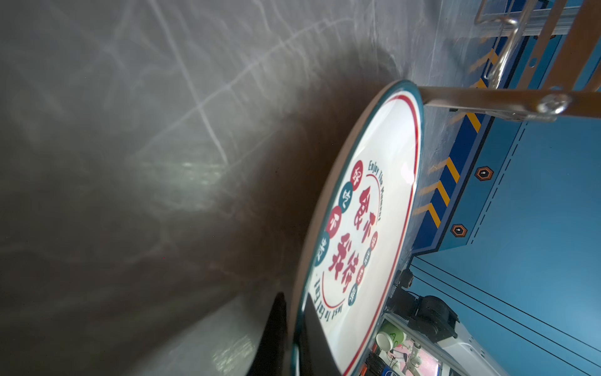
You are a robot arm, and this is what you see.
Comparing the point at (526, 187) and the point at (420, 106), the smaller distance from the camera belongs to the point at (420, 106).
Along the camera's viewing axis, the point at (83, 291) is 5 cm out.
From where the picture was taken, the point at (59, 336) is about 5 cm away.
Ranking the point at (228, 232) and the point at (505, 163) by depth, the farther comes out as the point at (505, 163).
